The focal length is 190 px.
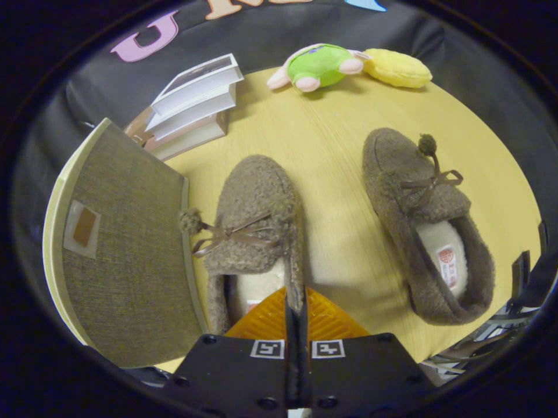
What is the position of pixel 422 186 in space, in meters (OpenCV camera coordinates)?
(0.105, -0.021, 0.112)

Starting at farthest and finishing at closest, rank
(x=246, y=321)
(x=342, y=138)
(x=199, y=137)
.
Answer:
(x=199, y=137) > (x=342, y=138) > (x=246, y=321)

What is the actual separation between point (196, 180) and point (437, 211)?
295 millimetres

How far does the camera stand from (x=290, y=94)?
33.8 centimetres

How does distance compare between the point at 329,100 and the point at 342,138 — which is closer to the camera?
the point at 342,138

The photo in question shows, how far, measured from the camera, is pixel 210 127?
277mm

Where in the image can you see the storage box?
(126, 250)

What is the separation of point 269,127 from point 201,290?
0.948ft

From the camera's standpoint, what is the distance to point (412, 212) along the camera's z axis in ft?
0.364

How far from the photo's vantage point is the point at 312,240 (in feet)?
0.602

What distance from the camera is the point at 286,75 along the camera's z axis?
297mm

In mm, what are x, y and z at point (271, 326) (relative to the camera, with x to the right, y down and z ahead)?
(-6, 74, 86)

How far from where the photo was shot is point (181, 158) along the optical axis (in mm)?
312

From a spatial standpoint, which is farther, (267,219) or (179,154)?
(179,154)

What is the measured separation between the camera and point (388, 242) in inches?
6.35

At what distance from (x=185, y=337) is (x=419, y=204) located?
261 millimetres

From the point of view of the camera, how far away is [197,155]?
0.991ft

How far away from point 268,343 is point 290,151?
24.5 centimetres
